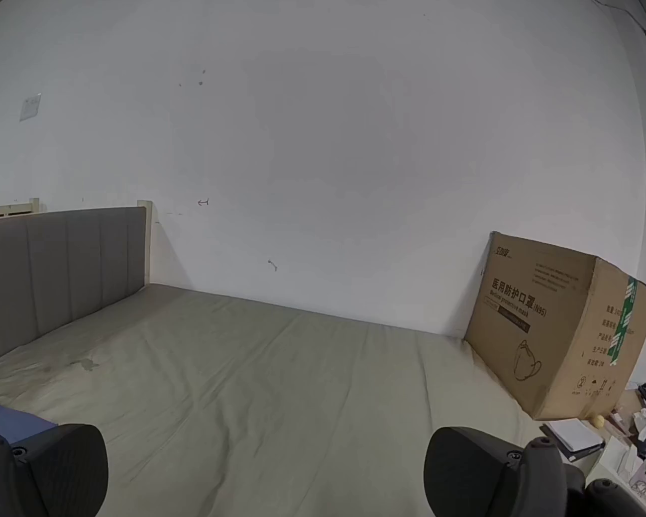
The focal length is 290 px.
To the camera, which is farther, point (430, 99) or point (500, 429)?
point (430, 99)

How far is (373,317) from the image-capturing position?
1.21m

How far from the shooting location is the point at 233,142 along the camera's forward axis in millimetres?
1090

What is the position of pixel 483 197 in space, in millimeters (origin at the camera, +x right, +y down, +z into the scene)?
(709, -277, 1133)

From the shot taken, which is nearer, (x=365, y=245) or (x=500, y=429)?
(x=500, y=429)

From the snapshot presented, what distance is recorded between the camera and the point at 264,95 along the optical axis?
1060mm

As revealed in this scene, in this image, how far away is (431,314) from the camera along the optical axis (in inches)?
47.78

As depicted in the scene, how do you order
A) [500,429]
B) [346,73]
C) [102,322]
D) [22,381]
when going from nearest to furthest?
1. [22,381]
2. [500,429]
3. [102,322]
4. [346,73]

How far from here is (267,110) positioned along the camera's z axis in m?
1.07

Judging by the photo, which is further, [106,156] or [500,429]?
[106,156]

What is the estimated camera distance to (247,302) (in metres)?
1.15

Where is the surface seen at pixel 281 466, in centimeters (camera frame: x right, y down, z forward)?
(-5.5, 34.4, 38.6)

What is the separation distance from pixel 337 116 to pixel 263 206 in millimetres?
482

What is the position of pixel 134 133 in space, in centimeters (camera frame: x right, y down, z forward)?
(-84.0, -61.9, 106.0)

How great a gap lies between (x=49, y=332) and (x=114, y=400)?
403 millimetres

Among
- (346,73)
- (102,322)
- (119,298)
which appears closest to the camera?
(102,322)

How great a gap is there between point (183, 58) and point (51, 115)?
2.993ft

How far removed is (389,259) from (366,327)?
294mm

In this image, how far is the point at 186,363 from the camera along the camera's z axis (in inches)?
24.30

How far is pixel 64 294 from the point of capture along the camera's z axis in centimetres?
61.2

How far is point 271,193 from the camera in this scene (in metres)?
1.13

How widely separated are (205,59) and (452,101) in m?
1.08

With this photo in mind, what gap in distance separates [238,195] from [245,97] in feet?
1.41
